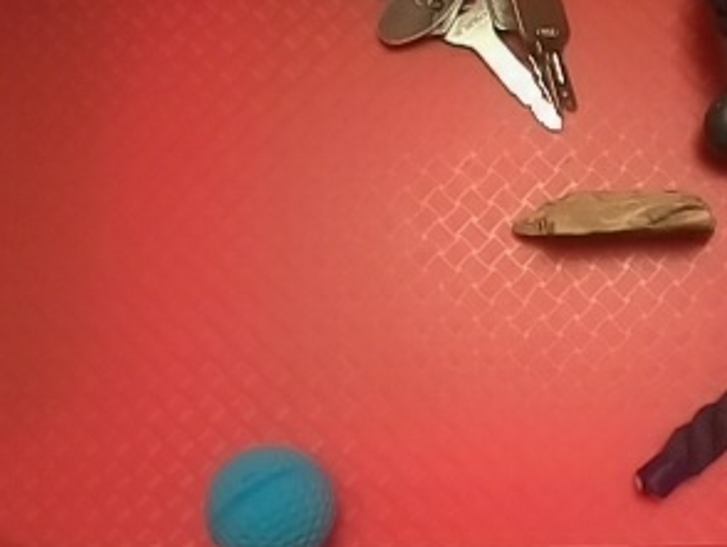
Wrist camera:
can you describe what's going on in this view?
a few small items are spread out on a shiny red surface with a woven-looking pattern. there are some keys at the top, a piece of wood on the right, a blue ball near the bottom and a dark twisted object at the lower right. something dark is also partly visible at the upper right edge.
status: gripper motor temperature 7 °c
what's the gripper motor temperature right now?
the gripper motor is at 7 °c.
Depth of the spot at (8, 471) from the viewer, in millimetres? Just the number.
307
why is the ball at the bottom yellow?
it isn't yellow, the ball at the bottom is blue.
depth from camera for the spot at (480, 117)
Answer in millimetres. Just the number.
308
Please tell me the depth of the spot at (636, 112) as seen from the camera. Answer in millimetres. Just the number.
300
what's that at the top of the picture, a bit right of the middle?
a bunch of keys
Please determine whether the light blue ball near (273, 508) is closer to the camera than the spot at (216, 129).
Yes
